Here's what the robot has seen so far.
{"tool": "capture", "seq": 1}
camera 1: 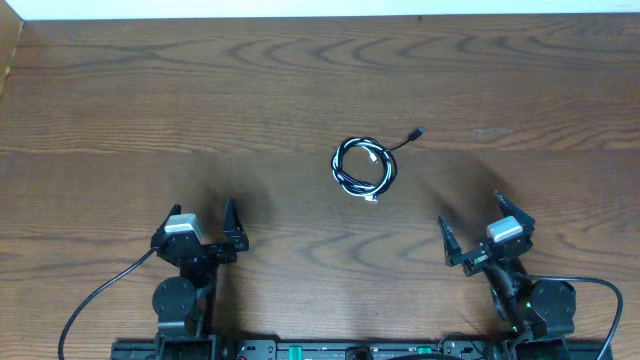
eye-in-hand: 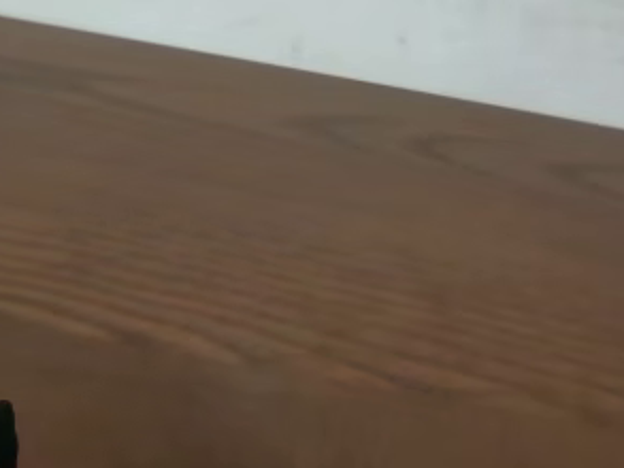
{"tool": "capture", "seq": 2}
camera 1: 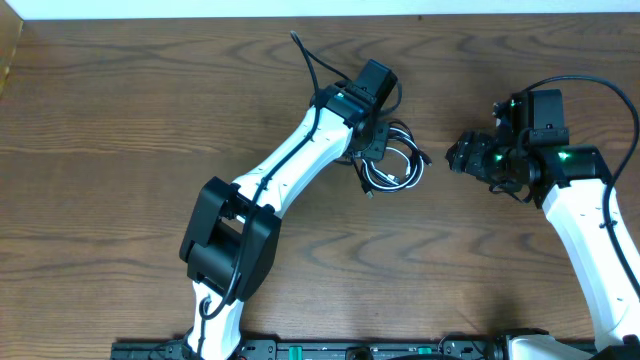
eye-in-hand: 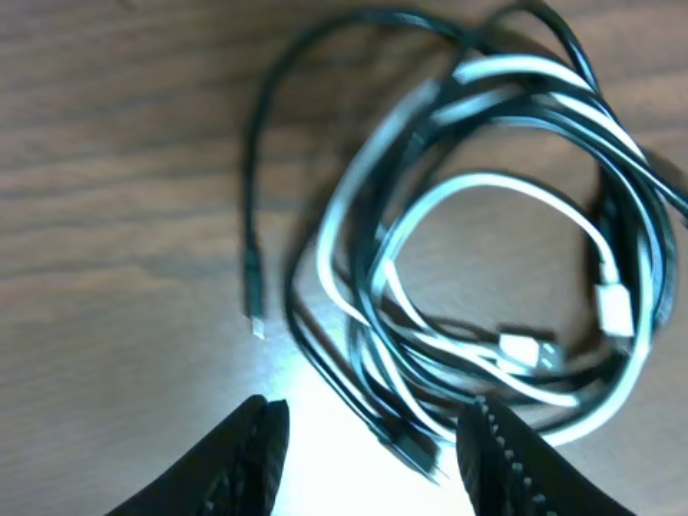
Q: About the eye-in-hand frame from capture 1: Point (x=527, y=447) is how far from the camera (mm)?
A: about 309 mm
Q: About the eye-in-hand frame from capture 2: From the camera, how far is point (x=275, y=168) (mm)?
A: about 166 mm
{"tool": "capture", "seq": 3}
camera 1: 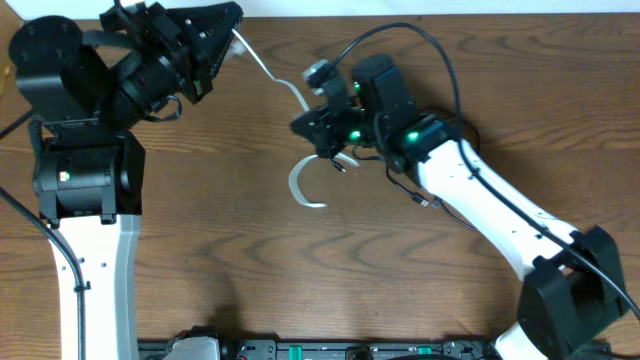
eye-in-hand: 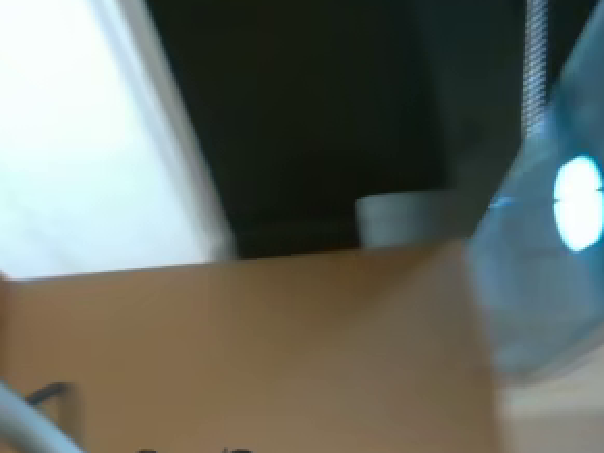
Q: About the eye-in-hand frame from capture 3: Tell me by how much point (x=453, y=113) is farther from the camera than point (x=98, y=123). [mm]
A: about 215 mm
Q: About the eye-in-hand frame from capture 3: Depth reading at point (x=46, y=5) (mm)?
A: about 544 mm
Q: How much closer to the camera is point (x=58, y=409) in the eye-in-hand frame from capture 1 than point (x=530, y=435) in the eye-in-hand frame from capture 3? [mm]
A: 2970 mm
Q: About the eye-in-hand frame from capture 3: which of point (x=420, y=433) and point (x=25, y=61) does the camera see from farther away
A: point (x=420, y=433)
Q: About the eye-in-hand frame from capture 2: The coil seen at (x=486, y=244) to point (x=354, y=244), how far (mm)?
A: about 51 mm
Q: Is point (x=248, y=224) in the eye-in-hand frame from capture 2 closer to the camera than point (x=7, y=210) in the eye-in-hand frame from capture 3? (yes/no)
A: yes
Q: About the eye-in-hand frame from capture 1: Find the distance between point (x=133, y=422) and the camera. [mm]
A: about 290 mm
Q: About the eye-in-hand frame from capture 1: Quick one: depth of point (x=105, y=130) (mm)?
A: about 475 mm
